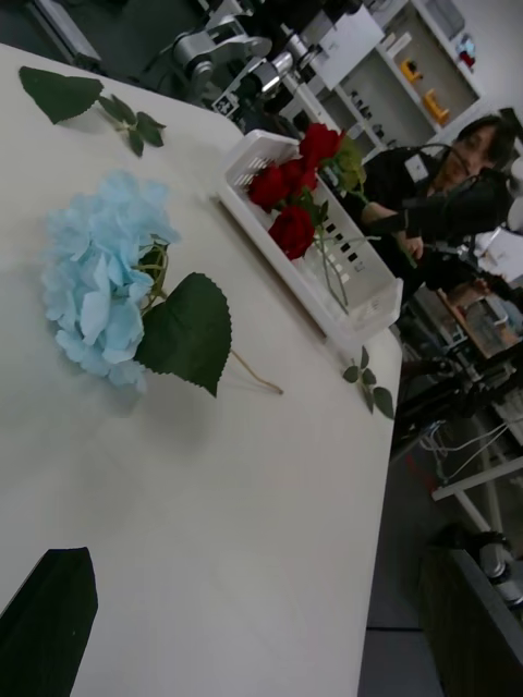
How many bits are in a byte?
Eight bits.

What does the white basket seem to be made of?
It seems to be made of plastic.

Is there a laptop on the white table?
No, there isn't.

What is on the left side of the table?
It is a light blue flower with a green leaf.

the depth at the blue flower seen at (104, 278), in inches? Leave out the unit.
11.1

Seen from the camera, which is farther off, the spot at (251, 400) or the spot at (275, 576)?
spot at (251, 400)

